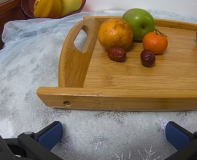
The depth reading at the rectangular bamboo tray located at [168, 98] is 14.2 centimeters.
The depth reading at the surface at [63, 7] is 43.1 centimeters.
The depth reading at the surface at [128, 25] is 22.5 centimeters.
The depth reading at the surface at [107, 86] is 18.5 centimeters.
